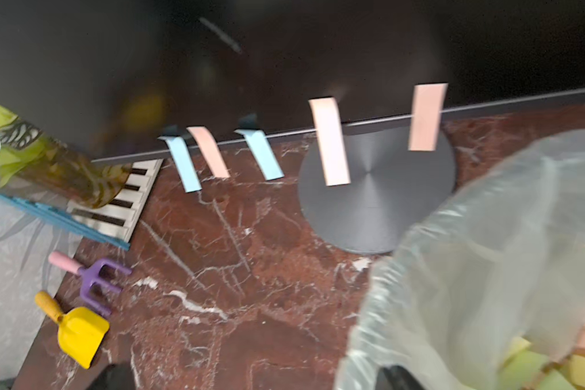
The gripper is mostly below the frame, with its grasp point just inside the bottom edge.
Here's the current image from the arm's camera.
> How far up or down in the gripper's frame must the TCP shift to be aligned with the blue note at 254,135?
Down 6.3 centimeters.
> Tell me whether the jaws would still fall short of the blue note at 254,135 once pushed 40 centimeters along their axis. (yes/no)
No.
